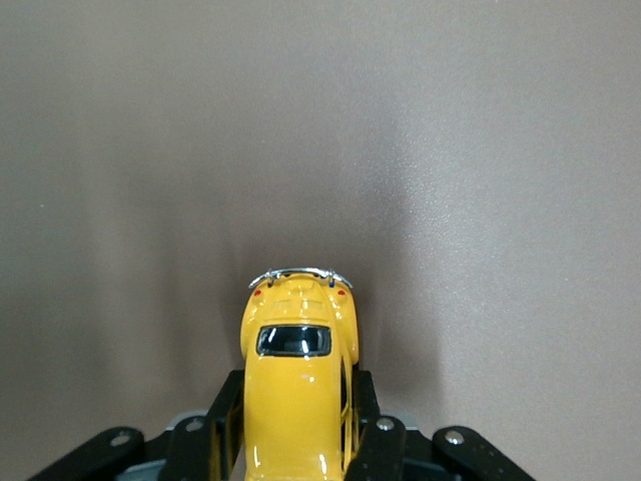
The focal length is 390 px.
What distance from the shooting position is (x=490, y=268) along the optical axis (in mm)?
155

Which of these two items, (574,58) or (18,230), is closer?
(574,58)

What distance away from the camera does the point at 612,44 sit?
146 millimetres

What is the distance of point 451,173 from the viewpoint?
0.154 meters

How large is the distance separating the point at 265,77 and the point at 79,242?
0.352ft

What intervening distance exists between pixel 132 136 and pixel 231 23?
6.3 cm

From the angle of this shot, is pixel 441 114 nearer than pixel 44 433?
Yes

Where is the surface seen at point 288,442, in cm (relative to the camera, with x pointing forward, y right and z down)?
(13.0, -1.2, 6.6)

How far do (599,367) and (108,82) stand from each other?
23.3 cm

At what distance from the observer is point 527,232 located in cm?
15.3

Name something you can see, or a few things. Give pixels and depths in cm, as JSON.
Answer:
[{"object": "yellow beetle car", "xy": [297, 386], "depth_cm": 13.2}]

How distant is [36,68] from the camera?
0.542 ft

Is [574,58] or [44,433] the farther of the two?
[44,433]

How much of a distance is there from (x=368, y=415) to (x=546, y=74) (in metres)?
0.142

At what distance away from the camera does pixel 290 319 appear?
0.139 meters

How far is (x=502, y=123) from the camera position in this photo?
0.151m

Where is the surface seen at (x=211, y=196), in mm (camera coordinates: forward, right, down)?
(163, -47, -20)

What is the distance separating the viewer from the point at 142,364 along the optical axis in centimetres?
16.9
